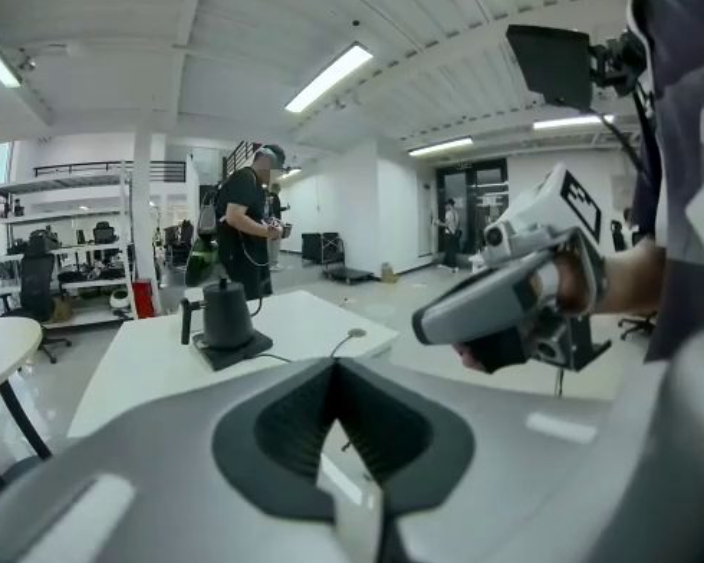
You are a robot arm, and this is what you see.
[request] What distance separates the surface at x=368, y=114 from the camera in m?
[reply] It's roughly 2.70 m from the lens.
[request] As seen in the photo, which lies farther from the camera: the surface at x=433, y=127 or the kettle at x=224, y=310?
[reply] The surface at x=433, y=127, I'd say.
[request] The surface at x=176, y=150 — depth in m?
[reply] It's about 5.22 m away.
